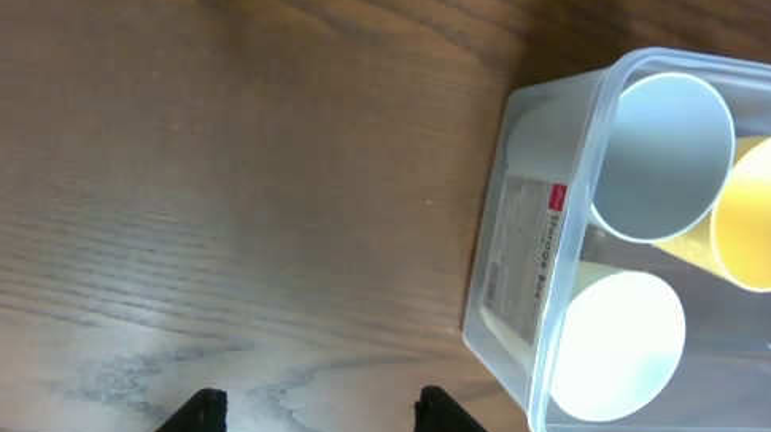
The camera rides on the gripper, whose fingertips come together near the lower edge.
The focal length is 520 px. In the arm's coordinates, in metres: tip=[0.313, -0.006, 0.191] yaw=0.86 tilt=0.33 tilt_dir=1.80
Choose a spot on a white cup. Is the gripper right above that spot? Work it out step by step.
White cup: pixel (671, 148)
Spot straight below the gripper: (236, 224)
Offset right in the image ≈ 0.209 m
Offset up in the image ≈ 0.047 m
Image right, in the arm's axes = (cos(yaw), sin(yaw)) = (cos(0.86), sin(0.86)) = (0.652, 0.758)
Image up, in the arm's axes = (-sin(yaw), cos(yaw)) = (-0.758, 0.652)
Move = offset right × image right + offset up × image up = 0.209 × (0.652, 0.758) + 0.047 × (-0.758, 0.652) = (0.101, 0.189) m
Target = tip + move = (0.313, -0.006) + (0.101, 0.189) = (0.414, 0.183) m
Distance to move = √(0.101² + 0.189²) = 0.214 m
Lined up (within 0.02 m)? 0.214 ≥ 0.02, so no
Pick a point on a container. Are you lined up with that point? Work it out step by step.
Container: pixel (730, 407)
Spot straight below the gripper: (236, 224)
Offset right in the image ≈ 0.370 m
Offset up in the image ≈ -0.148 m
Image right, in the arm's axes = (cos(yaw), sin(yaw)) = (cos(0.86), sin(0.86)) = (0.652, 0.758)
Image up, in the arm's axes = (-sin(yaw), cos(yaw)) = (-0.758, 0.652)
Move = offset right × image right + offset up × image up = 0.370 × (0.652, 0.758) + (-0.148) × (-0.758, 0.652) = (0.353, 0.184) m
Target = tip + move = (0.313, -0.006) + (0.353, 0.184) = (0.666, 0.178) m
Distance to move = √(0.353² + 0.184²) = 0.398 m
Lined up (within 0.02 m)? 0.398 ≥ 0.02, so no
